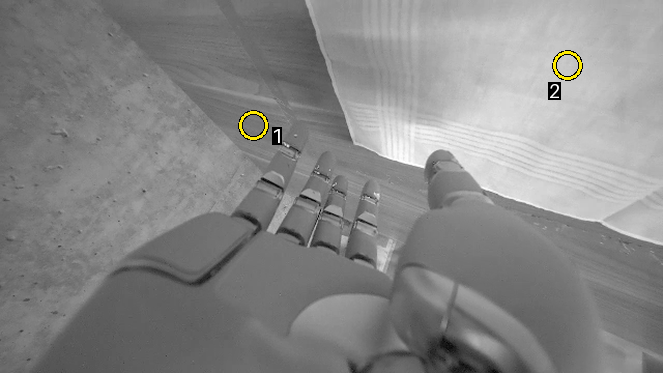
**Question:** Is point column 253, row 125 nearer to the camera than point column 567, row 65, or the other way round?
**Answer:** point column 567, row 65

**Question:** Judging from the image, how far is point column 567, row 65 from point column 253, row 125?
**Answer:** approx. 307mm

